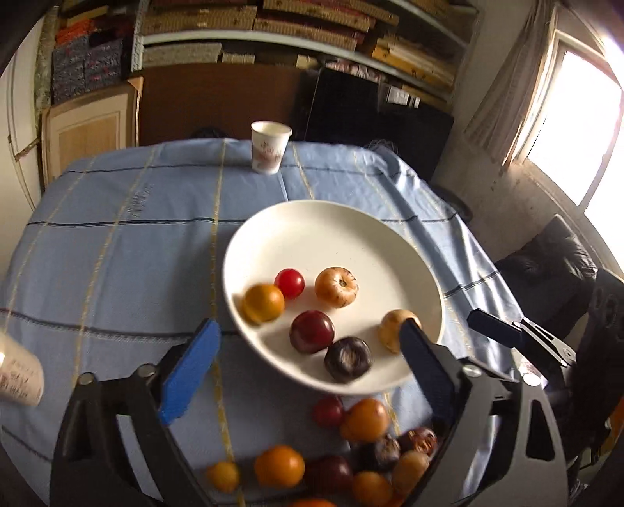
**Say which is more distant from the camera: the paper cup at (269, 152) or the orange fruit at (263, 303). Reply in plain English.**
The paper cup.

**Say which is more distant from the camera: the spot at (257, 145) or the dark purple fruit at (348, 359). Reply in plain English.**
The spot at (257, 145).

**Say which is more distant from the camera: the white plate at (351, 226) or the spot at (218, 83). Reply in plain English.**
The spot at (218, 83).

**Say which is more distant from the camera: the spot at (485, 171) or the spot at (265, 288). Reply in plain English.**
The spot at (485, 171).

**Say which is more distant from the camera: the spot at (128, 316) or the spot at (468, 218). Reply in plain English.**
The spot at (468, 218).

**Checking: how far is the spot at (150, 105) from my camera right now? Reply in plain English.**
Roughly 0.779 m.

